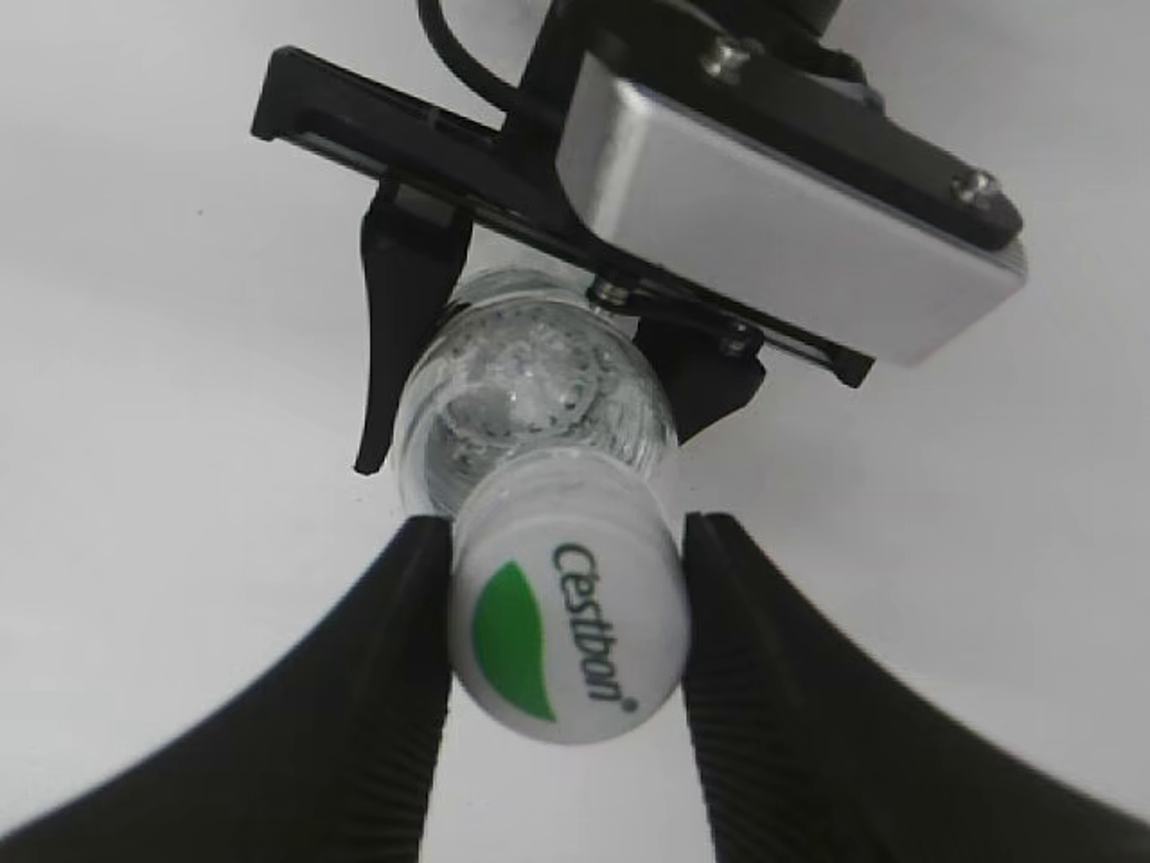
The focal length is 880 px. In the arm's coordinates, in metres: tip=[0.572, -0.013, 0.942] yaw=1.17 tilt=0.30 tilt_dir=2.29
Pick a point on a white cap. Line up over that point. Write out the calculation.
White cap: pixel (568, 612)
Going straight down, the gripper lands at: (571, 583)
Offset right in the image ≈ -0.002 m
Offset up in the image ≈ 0.002 m
Image right, in the arm's axes = (cos(yaw), sin(yaw)) = (cos(1.17), sin(1.17)) = (0.390, 0.921)
Image up, in the arm's axes = (-sin(yaw), cos(yaw)) = (-0.921, 0.390)
Move = offset right * image right + offset up * image up = -0.002 * (0.390, 0.921) + 0.002 * (-0.921, 0.390) = (-0.003, -0.001) m
New position = tip + move = (0.572, -0.013) + (-0.003, -0.001) = (0.569, -0.014) m
Distance to move = sqrt((-0.003)^2 + (-0.001)^2) = 0.003 m
Already lined up (within 0.02 m)? 0.003 < 0.02, so yes
